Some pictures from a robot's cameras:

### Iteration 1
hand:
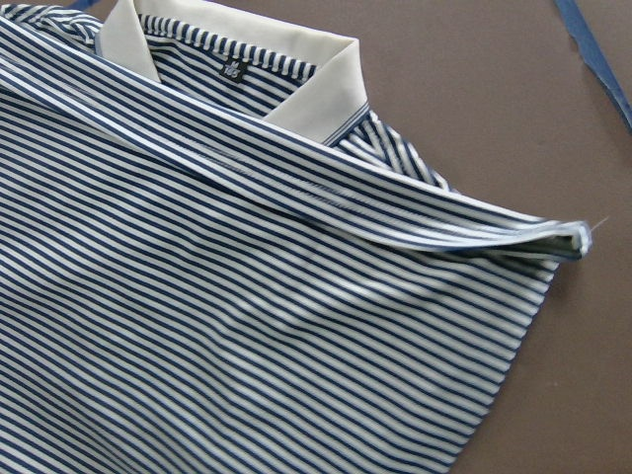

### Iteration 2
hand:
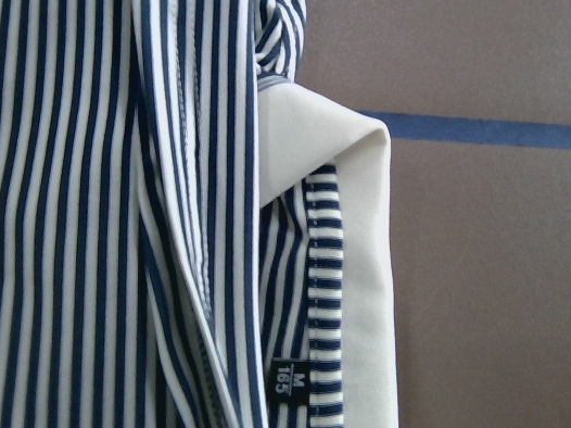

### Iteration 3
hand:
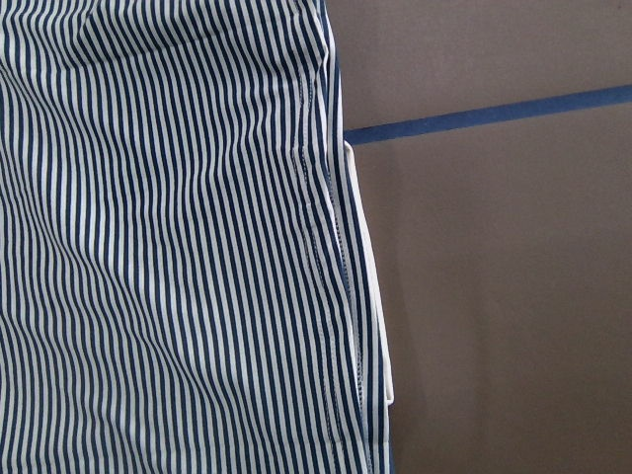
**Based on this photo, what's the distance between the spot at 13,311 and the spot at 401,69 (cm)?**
Approximately 29.9 centimeters.

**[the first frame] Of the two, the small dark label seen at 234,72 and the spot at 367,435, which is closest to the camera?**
The spot at 367,435.

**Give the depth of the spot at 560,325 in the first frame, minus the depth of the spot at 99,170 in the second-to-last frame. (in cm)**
8.2 centimeters.

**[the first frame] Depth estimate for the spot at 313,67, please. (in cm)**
Approximately 26.9 centimeters.

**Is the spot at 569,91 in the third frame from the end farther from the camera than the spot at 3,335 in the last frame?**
No.

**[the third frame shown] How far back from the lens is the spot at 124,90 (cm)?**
Approximately 30.0 centimeters.

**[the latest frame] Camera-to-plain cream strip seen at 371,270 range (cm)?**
Approximately 27.2 centimeters.

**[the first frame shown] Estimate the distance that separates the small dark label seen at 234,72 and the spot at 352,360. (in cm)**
Approximately 18.8 centimeters.

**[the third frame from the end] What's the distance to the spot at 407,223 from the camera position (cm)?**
Approximately 25.4 centimeters.

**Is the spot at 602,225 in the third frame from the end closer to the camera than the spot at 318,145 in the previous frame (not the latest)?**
No.

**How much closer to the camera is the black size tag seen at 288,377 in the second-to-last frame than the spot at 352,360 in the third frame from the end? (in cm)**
9.3 centimeters.

